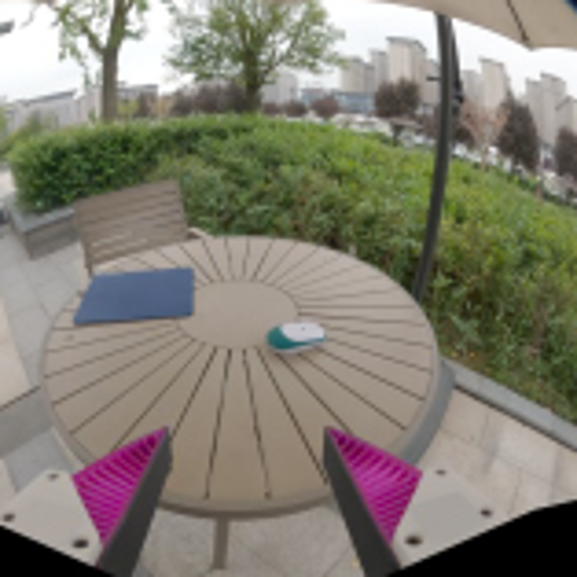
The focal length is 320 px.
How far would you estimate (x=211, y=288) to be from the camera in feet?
2.224

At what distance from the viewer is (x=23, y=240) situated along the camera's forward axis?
2.431 m

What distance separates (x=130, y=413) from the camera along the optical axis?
0.375 meters

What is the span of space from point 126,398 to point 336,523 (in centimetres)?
83.8

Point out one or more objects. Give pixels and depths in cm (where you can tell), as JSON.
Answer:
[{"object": "dark pole", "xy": [439, 152]}, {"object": "dark blue mat", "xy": [137, 295], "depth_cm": 62.5}, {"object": "desk", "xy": [226, 398], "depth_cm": 42.1}, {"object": "green hedge", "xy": [281, 167]}, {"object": "slatted chair", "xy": [134, 222], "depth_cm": 119.1}]

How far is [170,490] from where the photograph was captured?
288mm

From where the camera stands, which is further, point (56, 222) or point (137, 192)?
point (56, 222)

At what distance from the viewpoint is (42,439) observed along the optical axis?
938mm

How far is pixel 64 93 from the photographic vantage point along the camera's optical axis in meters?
3.573

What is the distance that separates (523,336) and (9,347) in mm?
2949

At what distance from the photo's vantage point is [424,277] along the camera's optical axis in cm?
112.4

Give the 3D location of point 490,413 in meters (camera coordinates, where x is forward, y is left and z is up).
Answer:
(1.220, -0.991, -0.563)

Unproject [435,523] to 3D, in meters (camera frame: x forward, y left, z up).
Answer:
(0.069, -0.047, -0.068)

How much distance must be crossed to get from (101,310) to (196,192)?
2.288 m

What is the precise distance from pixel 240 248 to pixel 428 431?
37.63 inches

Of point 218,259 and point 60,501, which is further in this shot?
point 218,259

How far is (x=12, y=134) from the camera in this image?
323.2cm

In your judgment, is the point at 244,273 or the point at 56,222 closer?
the point at 244,273
